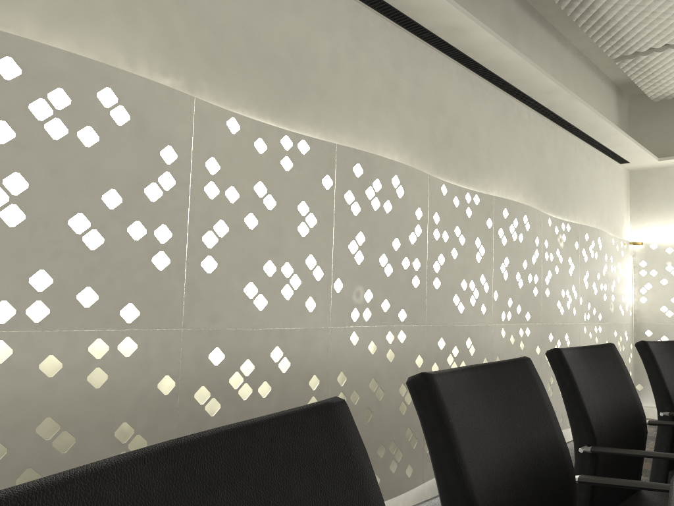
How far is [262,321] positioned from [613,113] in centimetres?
399

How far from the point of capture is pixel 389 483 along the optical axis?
2.22 metres

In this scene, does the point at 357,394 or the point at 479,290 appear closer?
the point at 357,394

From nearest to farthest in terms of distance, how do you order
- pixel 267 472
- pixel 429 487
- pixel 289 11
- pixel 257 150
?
pixel 267 472 → pixel 257 150 → pixel 289 11 → pixel 429 487

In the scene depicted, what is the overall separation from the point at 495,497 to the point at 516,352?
95.7 inches

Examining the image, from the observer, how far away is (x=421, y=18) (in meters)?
2.40

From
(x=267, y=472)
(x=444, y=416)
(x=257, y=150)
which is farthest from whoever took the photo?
(x=257, y=150)

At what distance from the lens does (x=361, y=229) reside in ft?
7.13

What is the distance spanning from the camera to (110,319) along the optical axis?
146 centimetres

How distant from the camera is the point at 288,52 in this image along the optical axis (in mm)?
2009

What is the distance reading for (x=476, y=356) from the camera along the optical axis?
2.76 meters

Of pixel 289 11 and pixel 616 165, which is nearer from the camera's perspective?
pixel 289 11

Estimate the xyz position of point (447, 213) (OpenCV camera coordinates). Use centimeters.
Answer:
(50, -18, 265)

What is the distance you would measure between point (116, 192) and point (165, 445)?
3.93 ft

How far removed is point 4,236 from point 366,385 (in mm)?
1338

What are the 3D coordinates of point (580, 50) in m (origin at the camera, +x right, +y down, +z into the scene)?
(1.72, -1.43, 4.13)

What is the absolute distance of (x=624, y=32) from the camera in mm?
3478

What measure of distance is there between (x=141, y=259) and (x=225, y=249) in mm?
262

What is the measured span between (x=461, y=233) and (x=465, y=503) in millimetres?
2078

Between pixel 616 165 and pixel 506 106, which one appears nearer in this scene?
pixel 506 106

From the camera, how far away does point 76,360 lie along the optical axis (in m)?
1.40

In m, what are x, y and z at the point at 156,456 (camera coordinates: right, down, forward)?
(-0.11, 0.13, 0.37)

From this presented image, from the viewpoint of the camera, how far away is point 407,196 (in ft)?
7.82
